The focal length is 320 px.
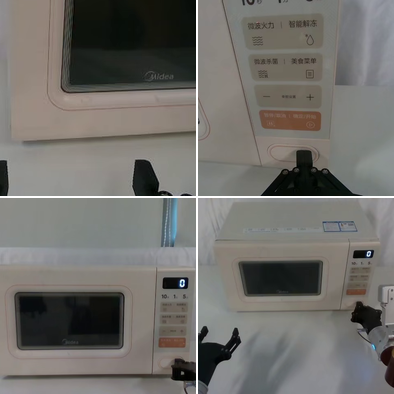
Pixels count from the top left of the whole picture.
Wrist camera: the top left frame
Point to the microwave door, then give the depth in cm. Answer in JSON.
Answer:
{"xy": [156, 35], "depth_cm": 35.5}

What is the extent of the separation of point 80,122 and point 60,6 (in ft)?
0.451

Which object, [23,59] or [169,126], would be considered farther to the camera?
[169,126]

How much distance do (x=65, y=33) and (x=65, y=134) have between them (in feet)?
0.395

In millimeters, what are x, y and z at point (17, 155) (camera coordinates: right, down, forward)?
(-93, 67, 375)

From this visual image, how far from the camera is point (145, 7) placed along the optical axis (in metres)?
0.334

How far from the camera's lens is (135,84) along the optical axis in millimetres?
378

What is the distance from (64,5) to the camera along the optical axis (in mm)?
305

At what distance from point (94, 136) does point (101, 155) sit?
0.024m

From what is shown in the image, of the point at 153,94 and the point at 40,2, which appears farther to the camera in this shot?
the point at 153,94

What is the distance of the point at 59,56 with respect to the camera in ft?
1.082

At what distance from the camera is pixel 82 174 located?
1.177ft

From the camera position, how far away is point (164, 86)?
0.390m

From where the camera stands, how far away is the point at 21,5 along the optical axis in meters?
0.290

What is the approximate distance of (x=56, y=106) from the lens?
1.166 ft

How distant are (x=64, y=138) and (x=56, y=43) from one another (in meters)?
0.117

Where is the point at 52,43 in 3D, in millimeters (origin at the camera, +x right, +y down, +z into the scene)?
(-45, -54, 319)

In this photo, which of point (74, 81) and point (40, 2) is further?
point (74, 81)
